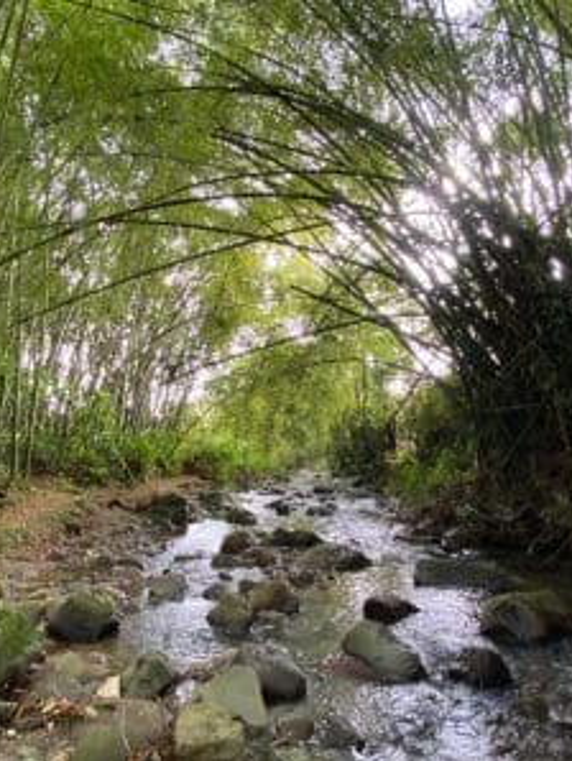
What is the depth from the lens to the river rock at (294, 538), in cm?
477.3
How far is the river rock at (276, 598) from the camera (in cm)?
308.5
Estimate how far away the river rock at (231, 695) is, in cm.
180.9
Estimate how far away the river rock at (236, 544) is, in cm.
450.0
